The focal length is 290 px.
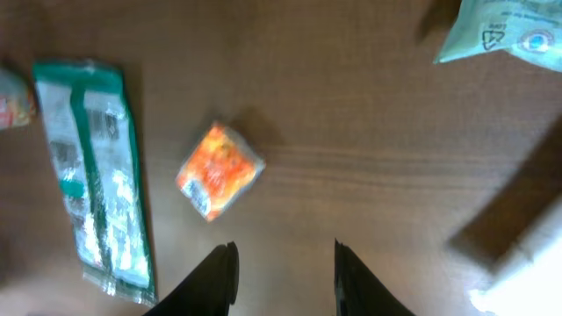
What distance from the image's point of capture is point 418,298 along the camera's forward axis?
237 mm

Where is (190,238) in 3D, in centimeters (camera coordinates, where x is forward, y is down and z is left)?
(31.7, 9.1, 9.8)

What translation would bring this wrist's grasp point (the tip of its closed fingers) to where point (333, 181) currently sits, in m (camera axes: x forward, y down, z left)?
(0.139, -0.015, -0.045)

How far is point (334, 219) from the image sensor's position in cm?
24.4

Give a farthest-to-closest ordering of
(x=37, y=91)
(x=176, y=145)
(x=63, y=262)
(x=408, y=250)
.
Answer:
1. (x=63, y=262)
2. (x=37, y=91)
3. (x=176, y=145)
4. (x=408, y=250)

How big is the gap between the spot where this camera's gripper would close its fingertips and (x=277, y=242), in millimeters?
185

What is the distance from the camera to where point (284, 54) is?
217 millimetres

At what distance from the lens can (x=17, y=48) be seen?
1.084 feet

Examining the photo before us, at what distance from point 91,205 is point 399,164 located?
1.128 ft

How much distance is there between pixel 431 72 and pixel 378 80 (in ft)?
0.11

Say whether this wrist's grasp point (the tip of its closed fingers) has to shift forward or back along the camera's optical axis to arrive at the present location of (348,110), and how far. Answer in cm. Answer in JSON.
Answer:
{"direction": "forward", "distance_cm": 11.7}

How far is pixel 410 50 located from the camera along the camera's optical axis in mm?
186

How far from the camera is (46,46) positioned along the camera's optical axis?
0.31m

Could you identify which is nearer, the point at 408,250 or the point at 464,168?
the point at 464,168

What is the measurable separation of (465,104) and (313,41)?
4.36 inches

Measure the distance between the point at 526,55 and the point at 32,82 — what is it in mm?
460

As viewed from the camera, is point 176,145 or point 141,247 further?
point 141,247

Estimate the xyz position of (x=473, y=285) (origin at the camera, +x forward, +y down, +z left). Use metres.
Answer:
(0.216, 0.099, -0.150)

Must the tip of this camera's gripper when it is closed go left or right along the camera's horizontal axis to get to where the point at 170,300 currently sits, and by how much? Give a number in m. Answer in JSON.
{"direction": "left", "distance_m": 0.022}

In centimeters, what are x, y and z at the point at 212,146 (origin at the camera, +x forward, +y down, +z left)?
(24.0, -0.9, 5.5)

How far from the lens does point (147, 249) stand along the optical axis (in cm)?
34.6

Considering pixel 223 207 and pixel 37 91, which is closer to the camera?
pixel 223 207

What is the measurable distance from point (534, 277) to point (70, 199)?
1.466 feet

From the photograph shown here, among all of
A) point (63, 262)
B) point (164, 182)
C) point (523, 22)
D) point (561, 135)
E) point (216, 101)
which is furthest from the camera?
point (63, 262)

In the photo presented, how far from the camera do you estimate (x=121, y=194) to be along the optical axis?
1.053ft

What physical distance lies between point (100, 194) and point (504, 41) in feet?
1.26

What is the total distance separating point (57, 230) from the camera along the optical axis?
0.42 meters
